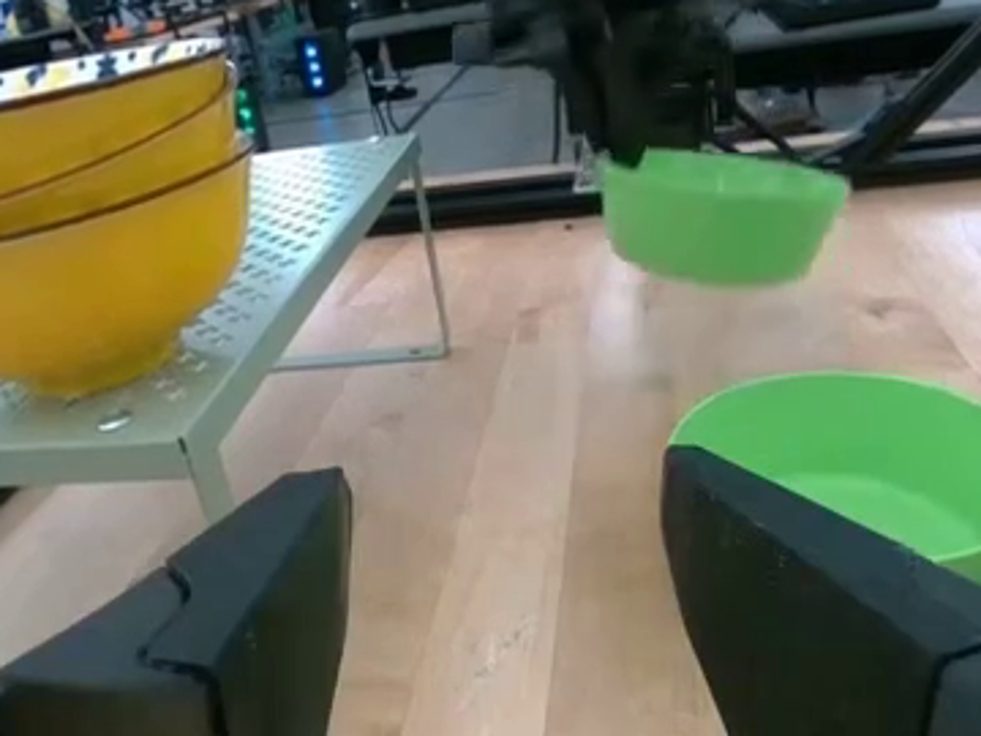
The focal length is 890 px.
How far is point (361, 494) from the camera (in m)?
0.42
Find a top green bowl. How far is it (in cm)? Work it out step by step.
Position in the image: (715, 219)
Edges: (605, 210), (831, 228)
Size in pixels = √((831 − 605)² + (228 − 210)²) = 227 px
Actual size ≈ 10.5 cm
Depth = focal length × actual size ÷ size in pixels = 890 × 10.5 ÷ 227 = 41.2 cm
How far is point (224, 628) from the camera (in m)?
0.06
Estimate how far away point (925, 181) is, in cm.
66.5
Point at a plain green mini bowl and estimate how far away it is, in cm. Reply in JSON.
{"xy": [908, 456], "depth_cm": 34.1}
